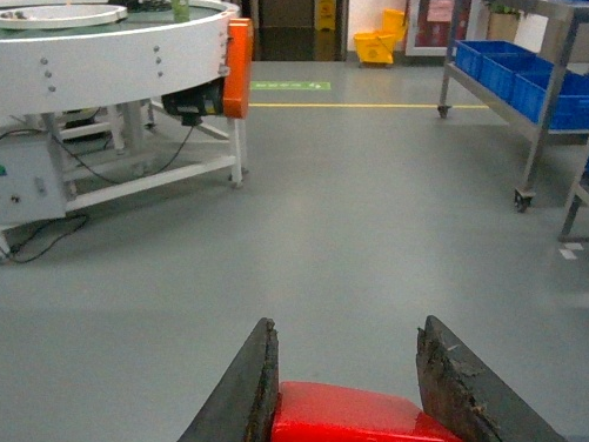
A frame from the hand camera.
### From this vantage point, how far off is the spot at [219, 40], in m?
2.057 m

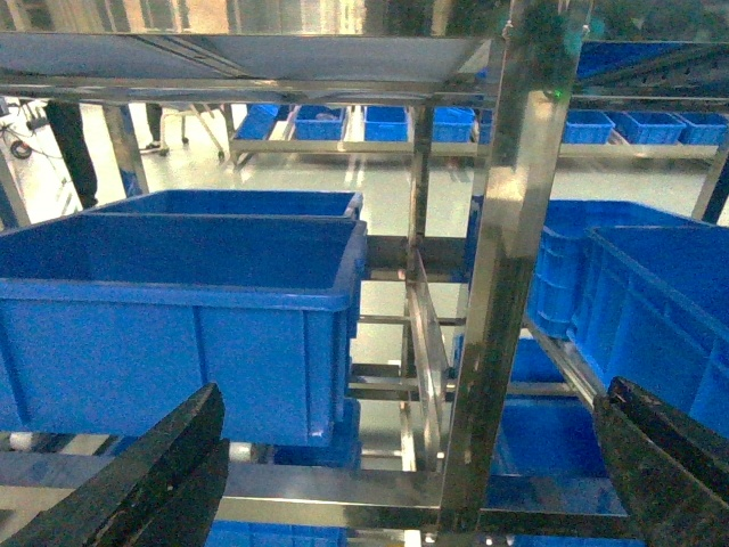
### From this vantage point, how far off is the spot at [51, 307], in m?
0.421 m

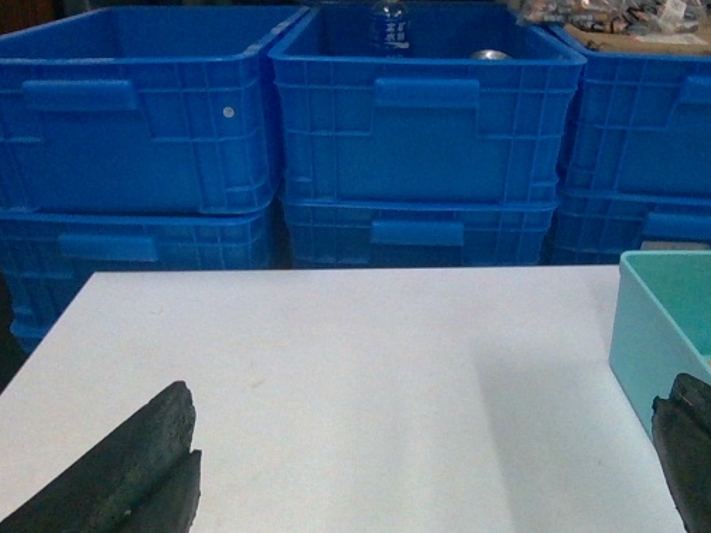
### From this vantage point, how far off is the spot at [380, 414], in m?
0.431 m

